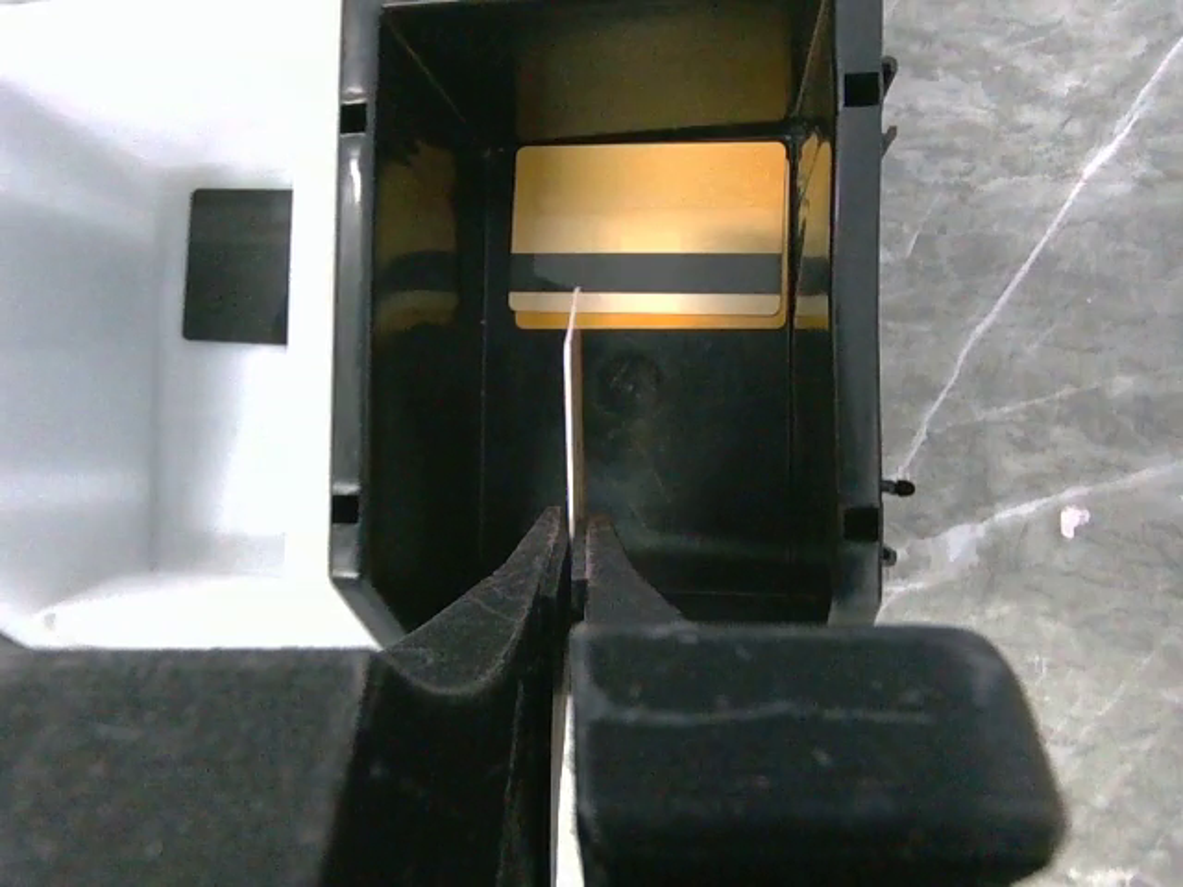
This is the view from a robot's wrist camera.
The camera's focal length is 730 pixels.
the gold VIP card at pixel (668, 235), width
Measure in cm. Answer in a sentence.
The estimated width of the gold VIP card at pixel (668, 235) is 5.5 centimeters.
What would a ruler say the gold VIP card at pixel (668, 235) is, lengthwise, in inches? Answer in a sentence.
Lengthwise, the gold VIP card at pixel (668, 235) comes in at around 3.3 inches.
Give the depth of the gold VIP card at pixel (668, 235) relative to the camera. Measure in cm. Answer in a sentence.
Seen from the camera, the gold VIP card at pixel (668, 235) lies at a depth of 21.7 centimeters.
